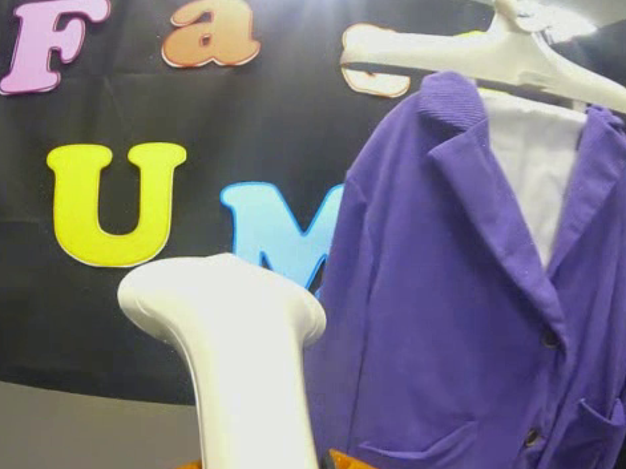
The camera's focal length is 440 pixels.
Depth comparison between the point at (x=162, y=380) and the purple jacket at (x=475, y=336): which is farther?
the point at (x=162, y=380)

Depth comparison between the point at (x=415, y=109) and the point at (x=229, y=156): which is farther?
the point at (x=229, y=156)

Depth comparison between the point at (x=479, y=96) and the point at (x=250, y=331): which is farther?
the point at (x=479, y=96)

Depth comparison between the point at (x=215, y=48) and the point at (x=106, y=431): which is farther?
the point at (x=215, y=48)

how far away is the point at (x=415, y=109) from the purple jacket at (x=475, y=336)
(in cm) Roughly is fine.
~24 centimeters

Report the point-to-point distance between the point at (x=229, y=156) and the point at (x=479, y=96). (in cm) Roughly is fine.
~63 centimeters

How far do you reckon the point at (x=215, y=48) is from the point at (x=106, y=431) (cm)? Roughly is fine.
~89 centimeters

